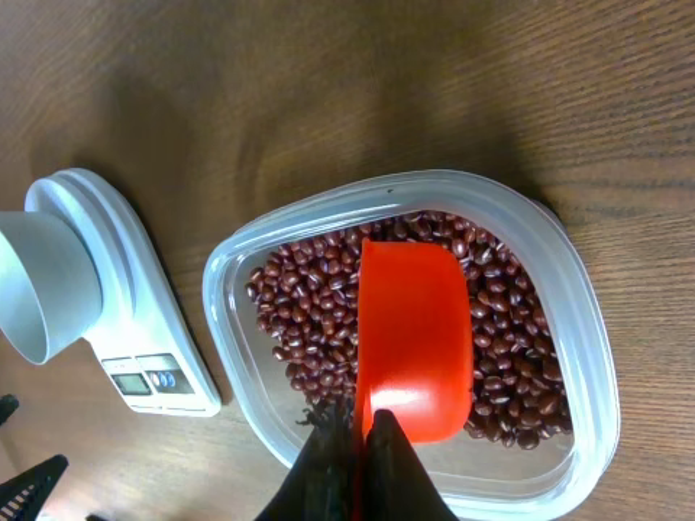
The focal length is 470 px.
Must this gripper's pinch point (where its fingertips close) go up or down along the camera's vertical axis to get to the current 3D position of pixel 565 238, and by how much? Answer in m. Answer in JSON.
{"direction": "up", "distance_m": 0.041}

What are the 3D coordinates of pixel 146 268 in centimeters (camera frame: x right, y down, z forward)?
(-14.9, 0.6, 35.7)

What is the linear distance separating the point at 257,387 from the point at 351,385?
0.148 feet

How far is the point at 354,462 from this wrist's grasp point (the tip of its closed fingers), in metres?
0.019

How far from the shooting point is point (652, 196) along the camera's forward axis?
6.34 inches

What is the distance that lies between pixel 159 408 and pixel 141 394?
0.025 meters

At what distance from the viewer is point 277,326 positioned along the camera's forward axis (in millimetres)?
224

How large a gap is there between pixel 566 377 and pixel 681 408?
9.4cm

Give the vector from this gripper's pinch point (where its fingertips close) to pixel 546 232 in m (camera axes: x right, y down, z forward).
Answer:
(0.048, -0.042, 0.026)

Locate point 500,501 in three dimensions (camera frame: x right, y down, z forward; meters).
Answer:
(0.050, 0.079, 0.152)

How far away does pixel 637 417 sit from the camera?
0.618ft

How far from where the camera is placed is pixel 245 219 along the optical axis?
0.298 meters

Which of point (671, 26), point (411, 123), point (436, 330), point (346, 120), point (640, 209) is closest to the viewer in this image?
point (436, 330)

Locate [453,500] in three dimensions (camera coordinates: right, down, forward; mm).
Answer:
(38, 86, 167)

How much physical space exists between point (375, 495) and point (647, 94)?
0.159 meters

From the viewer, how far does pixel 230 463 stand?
416 millimetres

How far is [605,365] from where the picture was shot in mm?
122

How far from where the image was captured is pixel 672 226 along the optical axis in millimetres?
160

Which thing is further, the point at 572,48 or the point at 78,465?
the point at 78,465

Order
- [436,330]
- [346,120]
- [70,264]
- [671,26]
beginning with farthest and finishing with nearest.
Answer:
[70,264] > [346,120] > [671,26] > [436,330]

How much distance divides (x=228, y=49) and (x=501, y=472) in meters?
0.249

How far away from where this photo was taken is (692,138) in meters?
0.149

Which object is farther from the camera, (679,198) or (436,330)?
(679,198)

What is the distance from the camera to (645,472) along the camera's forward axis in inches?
7.62

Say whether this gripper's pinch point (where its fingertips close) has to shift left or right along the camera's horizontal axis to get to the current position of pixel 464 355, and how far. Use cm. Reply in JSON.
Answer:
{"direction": "right", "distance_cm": 2.3}

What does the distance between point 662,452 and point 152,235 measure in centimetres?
35.1

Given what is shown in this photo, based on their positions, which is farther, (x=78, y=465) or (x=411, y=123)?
(x=78, y=465)
